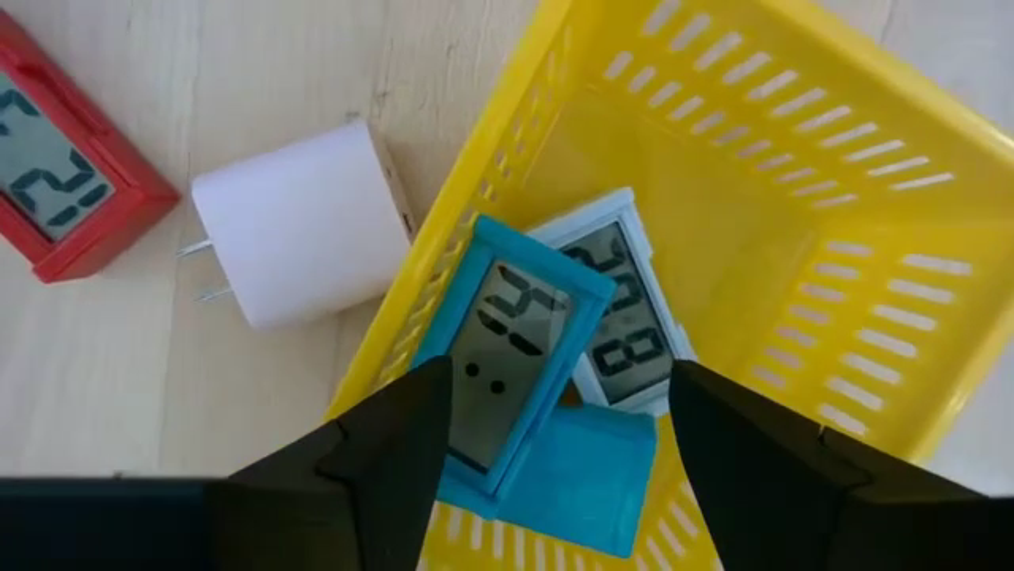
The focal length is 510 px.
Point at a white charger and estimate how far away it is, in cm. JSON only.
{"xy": [301, 222], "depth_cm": 11.7}
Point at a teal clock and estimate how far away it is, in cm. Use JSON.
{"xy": [507, 357], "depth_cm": 11.8}
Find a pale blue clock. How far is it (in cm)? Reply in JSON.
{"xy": [625, 324], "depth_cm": 13.7}
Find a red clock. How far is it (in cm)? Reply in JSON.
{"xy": [65, 175], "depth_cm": 12.5}
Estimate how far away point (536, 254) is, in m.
0.113
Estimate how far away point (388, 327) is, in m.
0.091
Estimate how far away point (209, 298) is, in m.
0.144
